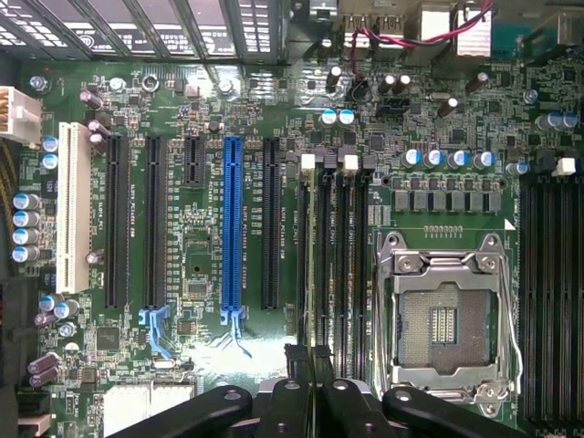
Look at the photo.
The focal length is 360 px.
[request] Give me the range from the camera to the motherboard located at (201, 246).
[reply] ~19.4 centimeters
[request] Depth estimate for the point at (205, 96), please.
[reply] ~19.5 centimeters
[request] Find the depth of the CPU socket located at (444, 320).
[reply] ~19.6 centimeters
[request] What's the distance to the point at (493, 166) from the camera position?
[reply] ~20.0 centimeters
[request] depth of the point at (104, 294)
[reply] ~18.7 centimeters
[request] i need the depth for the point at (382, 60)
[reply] ~19.6 centimeters
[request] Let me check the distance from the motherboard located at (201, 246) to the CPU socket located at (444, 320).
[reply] ~13.9 centimeters
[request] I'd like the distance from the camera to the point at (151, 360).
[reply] ~19.2 centimeters
